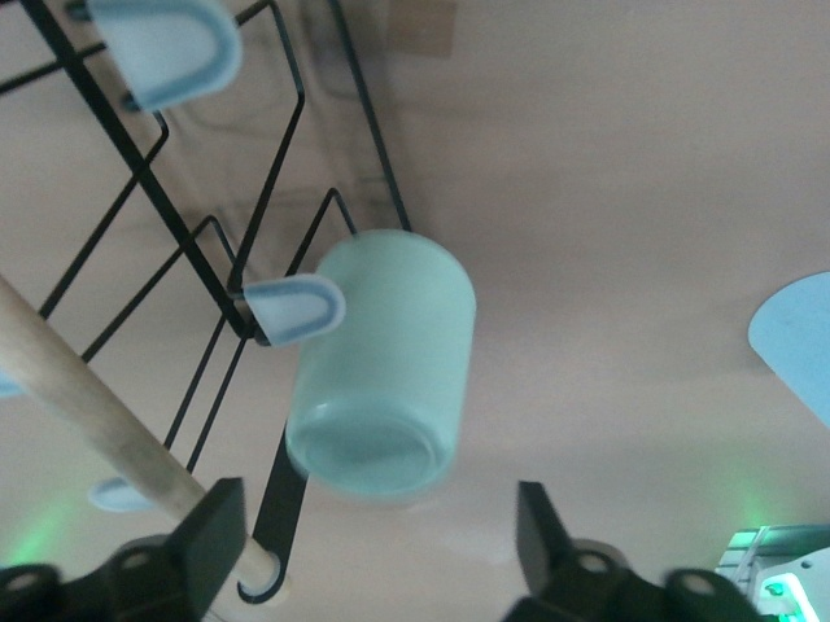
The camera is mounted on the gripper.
Depth reading at the mint-green cup in mm? -> 170 mm
Estimate the actual length of the mint-green cup. Give it in mm. -> 108 mm
What would you say the width of the mint-green cup is in mm? -> 65 mm
